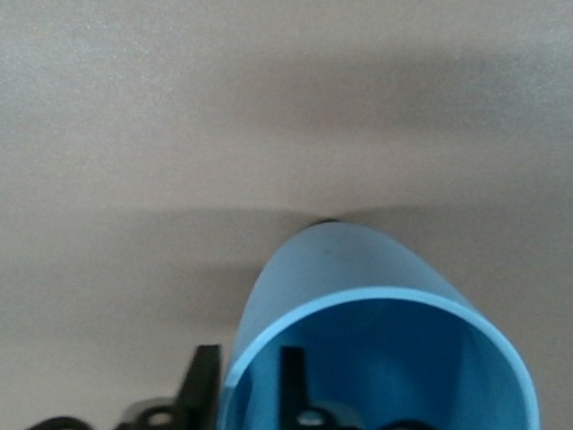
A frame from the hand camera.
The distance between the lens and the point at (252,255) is 21.8 centimeters.
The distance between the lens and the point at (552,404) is 23.8 centimeters.
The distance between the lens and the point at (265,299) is 14.5 centimeters.
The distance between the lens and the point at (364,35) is 19.9 centimeters.
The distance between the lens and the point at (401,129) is 20.7 centimeters.
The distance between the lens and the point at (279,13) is 19.6 centimeters.
